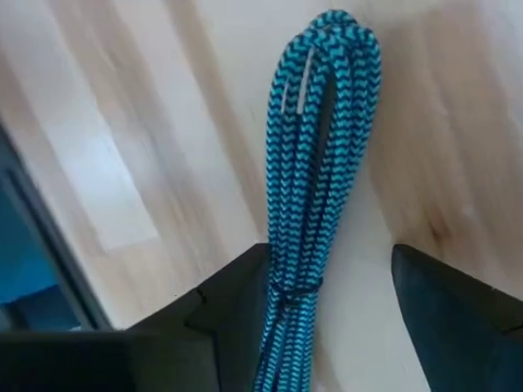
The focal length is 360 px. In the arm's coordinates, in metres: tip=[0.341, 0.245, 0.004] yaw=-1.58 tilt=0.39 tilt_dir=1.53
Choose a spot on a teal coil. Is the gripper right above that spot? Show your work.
Teal coil: pixel (314, 159)
Where the gripper would land: (332, 257)
Offset right in the picture ≈ -0.005 m
Offset up in the picture ≈ 0.031 m
Picture right, in the arm's axes = (cos(yaw), sin(yaw)) = (cos(-1.58), sin(-1.58)) = (-0.009, -1.000)
Picture up, in the arm's axes = (-sin(yaw), cos(yaw)) = (1.000, -0.009)
Move = offset right × picture right + offset up × picture up = -0.005 × (-0.009, -1.000) + 0.031 × (1.000, -0.009) = (0.031, 0.005) m
New position = tip + move = (0.341, 0.245) + (0.031, 0.005) = (0.372, 0.250) m
Length of the move = √(0.031² + 0.005²) = 0.031 m
Lined up (within 0.02 m)? 0.031 ≥ 0.02, so no
